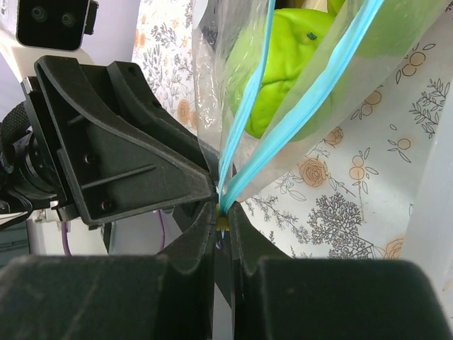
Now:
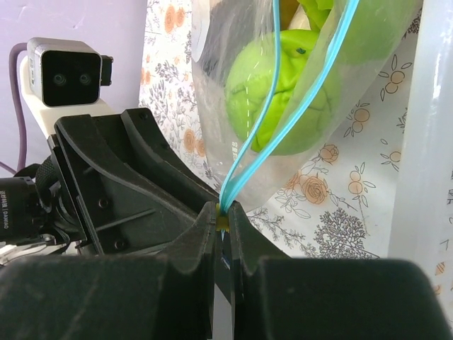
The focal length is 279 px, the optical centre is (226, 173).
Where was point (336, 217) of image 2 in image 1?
[333, 201]
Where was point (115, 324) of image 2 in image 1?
on the gripper
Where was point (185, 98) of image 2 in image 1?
[181, 65]
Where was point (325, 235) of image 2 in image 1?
[319, 219]
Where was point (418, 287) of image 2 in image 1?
on the gripper
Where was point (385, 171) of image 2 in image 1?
[391, 158]
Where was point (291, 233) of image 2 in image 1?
[283, 214]
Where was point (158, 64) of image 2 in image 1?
[155, 27]
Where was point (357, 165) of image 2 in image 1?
[362, 150]
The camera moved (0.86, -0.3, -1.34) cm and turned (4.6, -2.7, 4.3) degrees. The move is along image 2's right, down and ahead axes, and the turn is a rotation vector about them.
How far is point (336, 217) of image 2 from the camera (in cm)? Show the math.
Match in image 1: (333, 201)
Lens distortion: small
Corrected for the turn = (333, 201) rotated by (-4.6, 2.7, -4.3) degrees = (352, 216)
Disparity in x = 352 − 336 = 16 px
Pixels from centre = 352 − 226 = 126 px
Depth = (focal length × move right − pixels from centre × move ahead) ÷ disparity = (279 × 0.86 − 126 × (-1.34)) ÷ 16 = (239.94 − (-168.84)) ÷ 16 = 408.78 ÷ 16 = 25.5 cm
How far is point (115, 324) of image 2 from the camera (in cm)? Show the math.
Match in image 1: it moves with the camera, so can't triangulate
Depth by eye ≈ 2.9 cm
